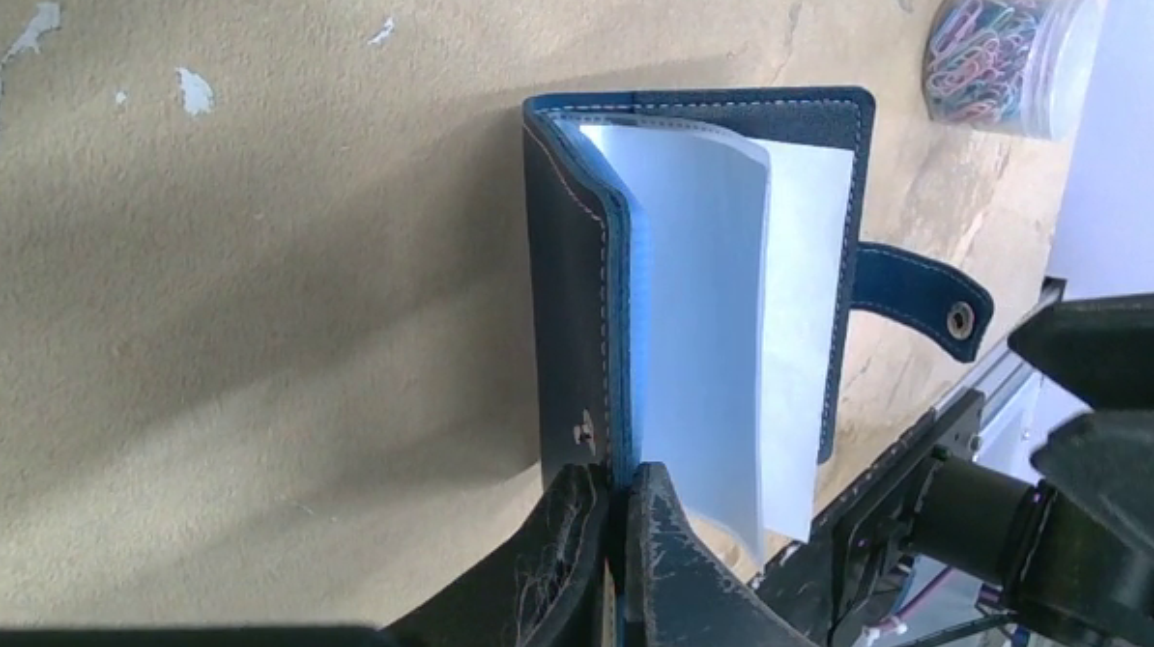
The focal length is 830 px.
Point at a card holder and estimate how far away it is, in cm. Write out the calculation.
Pixel: (654, 165)
Opposite edges: (754, 90), (767, 518)
Apparent span = √((767 - 754)² + (518 - 90)²) = 428 px
Physical span ≈ 9.0 cm
Depth = focal length · physical span / apparent span = 830 · 9.0 / 428 = 17.5 cm
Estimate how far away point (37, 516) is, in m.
0.131
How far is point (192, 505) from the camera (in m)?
0.152
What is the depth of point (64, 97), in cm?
11.8
